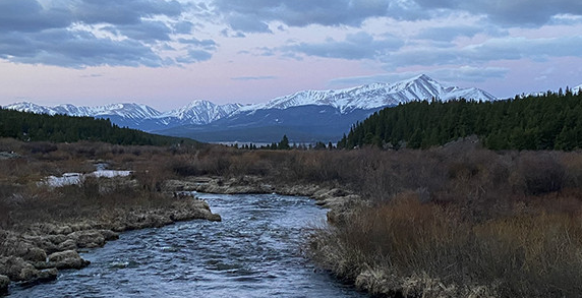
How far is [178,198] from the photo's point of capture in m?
35.4

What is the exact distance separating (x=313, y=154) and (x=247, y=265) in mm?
41699

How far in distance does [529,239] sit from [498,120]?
70.1 meters

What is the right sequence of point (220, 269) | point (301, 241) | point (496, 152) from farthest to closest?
point (496, 152), point (301, 241), point (220, 269)

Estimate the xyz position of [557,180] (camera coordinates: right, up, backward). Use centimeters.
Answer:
(1366, -162, -2856)

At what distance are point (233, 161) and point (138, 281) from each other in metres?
42.7

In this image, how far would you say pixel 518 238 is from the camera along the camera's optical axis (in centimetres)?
1437

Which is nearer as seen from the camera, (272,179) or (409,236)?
(409,236)

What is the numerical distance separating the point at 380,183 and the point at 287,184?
2509 centimetres

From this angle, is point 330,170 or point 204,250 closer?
point 204,250

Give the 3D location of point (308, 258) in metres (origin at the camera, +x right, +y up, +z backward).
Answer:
(0.65, -4.05, -20.32)

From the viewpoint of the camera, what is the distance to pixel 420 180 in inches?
1213

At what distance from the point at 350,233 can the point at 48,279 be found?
32.2 feet

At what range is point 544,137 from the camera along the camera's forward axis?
66908mm

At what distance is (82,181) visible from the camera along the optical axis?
34628mm

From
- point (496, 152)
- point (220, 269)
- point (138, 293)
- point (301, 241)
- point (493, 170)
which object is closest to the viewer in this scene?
point (138, 293)

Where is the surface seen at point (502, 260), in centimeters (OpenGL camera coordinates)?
(523, -277, -1379)

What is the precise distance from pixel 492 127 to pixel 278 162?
37.3 meters

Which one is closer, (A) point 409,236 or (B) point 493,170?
(A) point 409,236

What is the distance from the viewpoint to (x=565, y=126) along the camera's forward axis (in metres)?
64.4

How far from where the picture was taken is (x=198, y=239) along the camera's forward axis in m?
25.1

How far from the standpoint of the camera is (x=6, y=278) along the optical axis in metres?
16.0

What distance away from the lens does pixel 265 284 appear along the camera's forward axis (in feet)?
56.9
